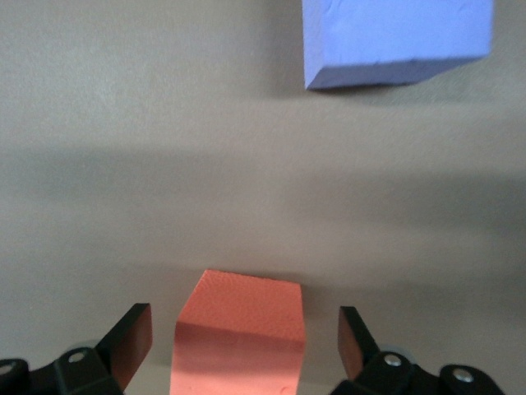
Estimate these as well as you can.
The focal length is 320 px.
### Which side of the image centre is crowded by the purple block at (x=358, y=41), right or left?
Right

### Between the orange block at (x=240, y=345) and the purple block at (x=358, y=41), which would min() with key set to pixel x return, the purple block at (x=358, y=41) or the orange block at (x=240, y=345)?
The orange block

